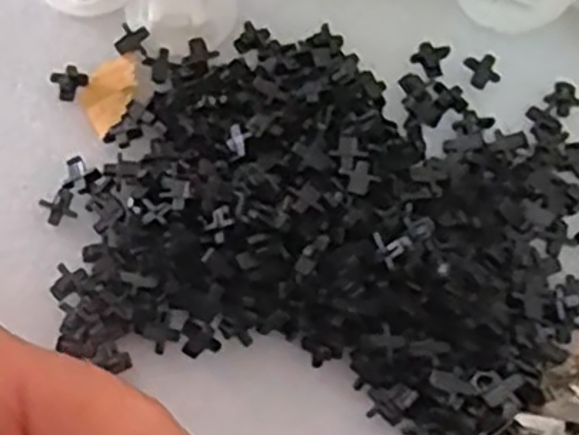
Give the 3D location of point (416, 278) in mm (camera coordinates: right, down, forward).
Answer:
(31, 15, 223)

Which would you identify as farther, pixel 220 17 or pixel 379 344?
pixel 220 17

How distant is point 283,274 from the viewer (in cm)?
21.9

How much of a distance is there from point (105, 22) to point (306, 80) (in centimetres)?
6.2

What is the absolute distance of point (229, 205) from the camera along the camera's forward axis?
0.220 metres

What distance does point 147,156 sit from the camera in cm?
23.4

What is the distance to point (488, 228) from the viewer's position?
0.240 metres

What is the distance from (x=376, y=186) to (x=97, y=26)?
94 mm

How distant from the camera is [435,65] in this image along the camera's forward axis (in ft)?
0.848

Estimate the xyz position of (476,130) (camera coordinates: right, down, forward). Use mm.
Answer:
(51, -24, 254)

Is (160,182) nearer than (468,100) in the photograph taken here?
Yes

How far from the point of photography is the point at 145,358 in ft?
0.716

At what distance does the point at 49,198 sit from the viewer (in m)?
0.226

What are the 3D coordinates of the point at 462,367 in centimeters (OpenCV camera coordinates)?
(4.2, 3.8, 22.4)

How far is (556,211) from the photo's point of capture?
0.249 m

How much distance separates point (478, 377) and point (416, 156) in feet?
0.201

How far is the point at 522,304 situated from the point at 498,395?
25 millimetres

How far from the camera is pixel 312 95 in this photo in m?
0.241

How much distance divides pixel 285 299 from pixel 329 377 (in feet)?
0.080

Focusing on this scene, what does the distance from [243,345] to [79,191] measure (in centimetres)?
6.1

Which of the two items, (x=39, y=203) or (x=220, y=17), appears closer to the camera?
(x=39, y=203)
